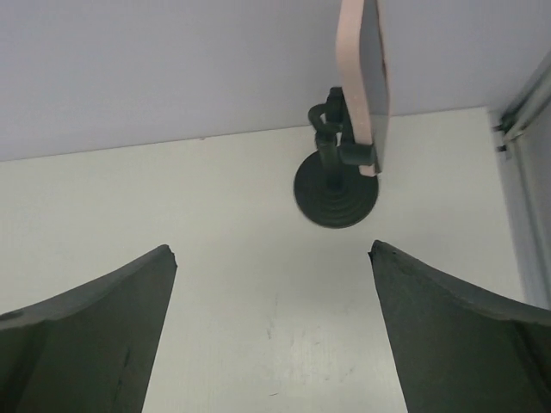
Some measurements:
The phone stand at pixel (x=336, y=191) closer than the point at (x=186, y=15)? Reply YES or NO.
NO
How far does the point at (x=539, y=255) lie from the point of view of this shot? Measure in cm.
38.6 cm
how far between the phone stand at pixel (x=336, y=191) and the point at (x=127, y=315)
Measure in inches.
14.4 in
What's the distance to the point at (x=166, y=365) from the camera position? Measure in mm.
437 mm
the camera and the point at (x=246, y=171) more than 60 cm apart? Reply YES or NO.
NO
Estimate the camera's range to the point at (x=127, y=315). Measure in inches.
4.0 in
